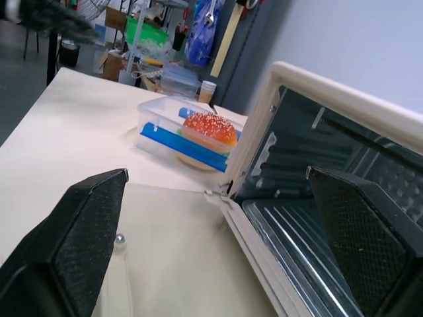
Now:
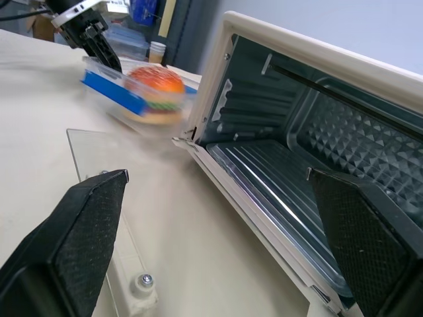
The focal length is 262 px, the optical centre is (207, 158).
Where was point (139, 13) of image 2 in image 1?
[194, 55]
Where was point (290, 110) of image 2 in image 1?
[344, 168]
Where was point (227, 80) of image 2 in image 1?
[271, 133]
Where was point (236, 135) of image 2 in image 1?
[278, 191]
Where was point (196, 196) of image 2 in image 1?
[224, 261]
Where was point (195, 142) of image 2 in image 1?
[230, 197]
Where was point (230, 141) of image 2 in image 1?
[271, 198]
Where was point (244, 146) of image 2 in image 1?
[286, 207]
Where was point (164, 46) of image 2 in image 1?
[214, 85]
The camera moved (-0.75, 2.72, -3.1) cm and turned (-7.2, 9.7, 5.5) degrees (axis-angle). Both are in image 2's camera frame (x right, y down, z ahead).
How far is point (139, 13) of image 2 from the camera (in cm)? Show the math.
Match in image 1: (194, 55)
Lens distortion: small
Corrected for the turn = (194, 55) rotated by (7.2, -9.7, -5.5) degrees = (134, 15)
Disparity in x = 134 − 139 = -5 px, too small to triangulate
Estimated depth ≈ 100.3 cm
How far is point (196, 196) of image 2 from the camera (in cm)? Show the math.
Match in image 1: (224, 261)
Lens distortion: small
Corrected for the turn = (224, 261) rotated by (7.2, -9.7, -5.5) degrees = (188, 225)
Disparity in y = 225 − 196 = 29 px
Pixels from centre = 225 − 158 = 67 px
Depth = (focal length × move down − pixels from centre × move ahead) / disparity = (262 × 2.72 − 67 × (-3.1)) / 29 = (712.64 − (-207.7)) / 29 = 920.34 / 29 = 31.7 cm
